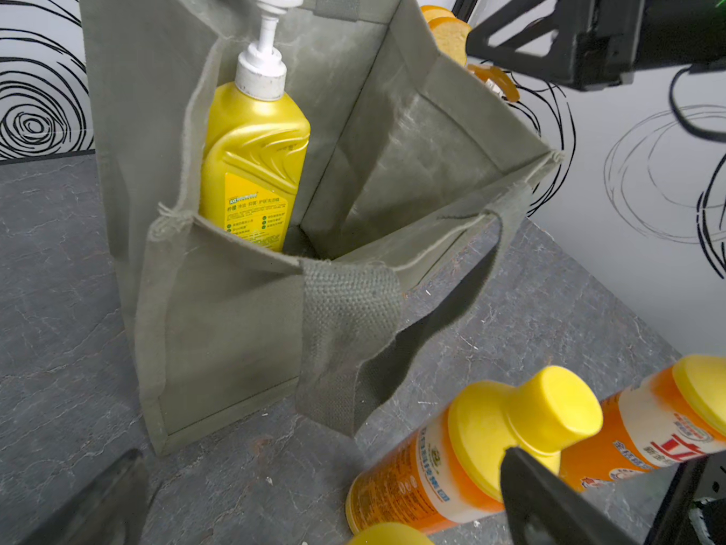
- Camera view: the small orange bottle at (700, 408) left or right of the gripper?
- Right for the small orange bottle at (700, 408).
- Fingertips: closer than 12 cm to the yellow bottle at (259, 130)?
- No
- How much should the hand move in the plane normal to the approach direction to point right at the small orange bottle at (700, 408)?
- It's 9.7 in right and 4.0 in down in the gripper's frame.
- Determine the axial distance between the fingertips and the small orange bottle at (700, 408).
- Something like 4.1 in.
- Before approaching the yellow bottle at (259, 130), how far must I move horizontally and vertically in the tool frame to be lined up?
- The in-plane displacement from the gripper axis to the yellow bottle at (259, 130) amounts to 1.8 in left and 1.8 in up.
